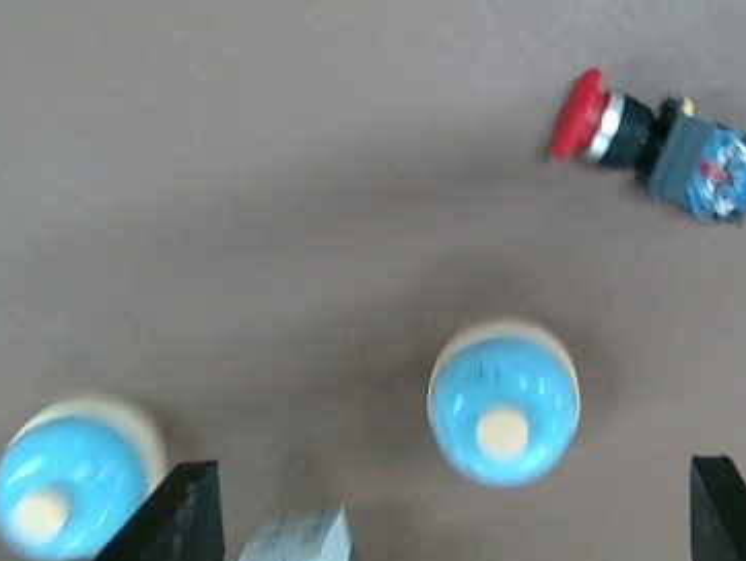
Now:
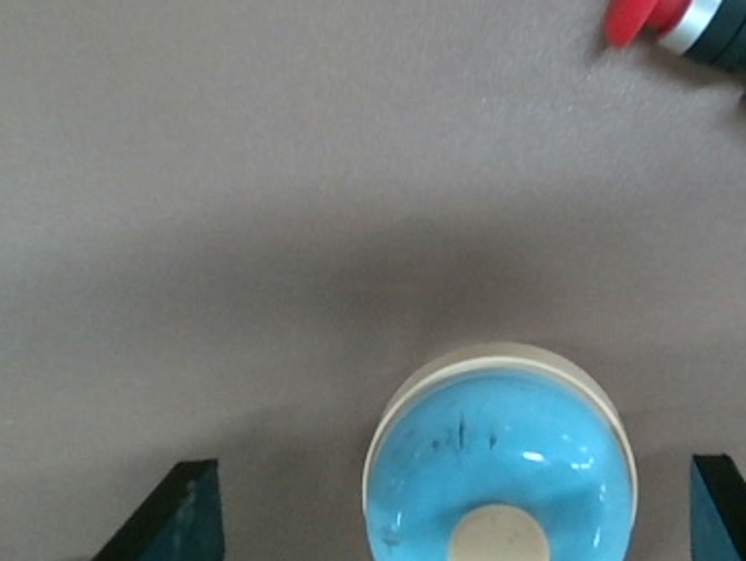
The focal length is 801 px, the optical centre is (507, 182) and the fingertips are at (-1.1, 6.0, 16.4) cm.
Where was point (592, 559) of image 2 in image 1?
[552, 440]
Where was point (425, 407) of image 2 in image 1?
[463, 358]
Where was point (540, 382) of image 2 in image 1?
[524, 343]
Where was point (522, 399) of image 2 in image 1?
[514, 353]
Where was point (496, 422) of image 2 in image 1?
[499, 366]
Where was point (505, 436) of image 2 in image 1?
[505, 373]
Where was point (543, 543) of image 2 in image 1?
[526, 429]
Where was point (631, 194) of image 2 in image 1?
[570, 234]
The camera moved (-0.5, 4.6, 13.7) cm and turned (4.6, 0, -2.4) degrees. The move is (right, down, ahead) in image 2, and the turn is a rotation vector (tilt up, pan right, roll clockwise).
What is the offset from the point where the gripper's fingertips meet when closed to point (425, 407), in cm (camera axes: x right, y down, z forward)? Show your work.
Same point in image 1: (463, 358)
Lens distortion: small, but there's too little parallax to triangulate reliably
Depth ~ 16.8 cm
Right of the camera = (x - centre x) * depth / focal length = (425 - 507) * 16.8 / 801 = -1.7 cm
Down from the camera = (y - centre y) * depth / focal length = (407 - 182) * 16.8 / 801 = 4.7 cm
From the fingertips = (right, down, depth) - fingertips = (-1.7, 4.7, 16.8) - (-1.1, 6.0, 16.4) = (-0.6, -1.3, 0.4) cm
Is that point where the fingertips would close? maybe
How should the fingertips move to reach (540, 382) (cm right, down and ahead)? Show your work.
Same point in image 1: (524, 343)
Lens distortion: small
Without the rotation = (524, 343) rotated by (-4.6, 0, 2.4) degrees = (516, 412)
Parallax in y = 412 - 382 = 30 px
Pixels from centre = 412 - 182 = 230 px
Depth = (focal length * move down - pixels from centre * move ahead) / parallax = (801 * 4.6 - 230 * 13.7) / 30 = (3684.6 - 3151) / 30 = 533.6 / 30 = 17.8 cm
Right of the camera = (x - centre x) * depth / focal length = (540 - 507) * 17.8 / 801 = 0.7 cm
Down from the camera = (y - centre y) * depth / focal length = (382 - 182) * 17.8 / 801 = 4.4 cm
From the fingertips = (right, down, depth) - fingertips = (0.7, 4.4, 17.8) - (-1.1, 6.0, 16.4) = (1.8, -1.6, 1.4) cm
Is that point where the fingertips would close? maybe
